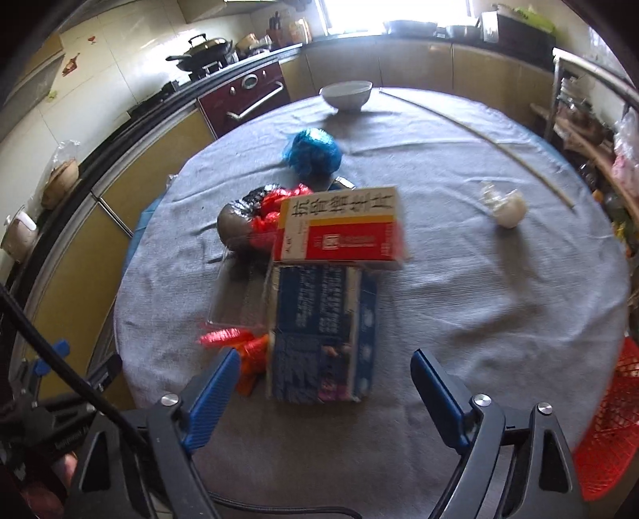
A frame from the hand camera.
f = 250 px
| the spot at pixel column 124, row 278 camera depth | 0.309 metres |
| the spot at pixel column 204, row 185 z-depth | 0.398 metres |
| the spot at pixel column 522, row 218 or the spot at pixel column 391, row 416 farther away | the spot at pixel column 522, row 218 |
| camera depth of the spot at pixel column 443, row 346 | 0.174 metres |
| measured depth of the spot at pixel column 420, row 280 | 0.209 metres |
| the spot at pixel column 169, row 299 distance from the spot at pixel column 522, row 218 | 0.427 metres |
| straight-line distance the spot at pixel column 420, row 280 to the spot at pixel column 124, row 278 | 0.429 metres |
| the spot at pixel column 169, row 299 distance from lens | 0.266 metres |
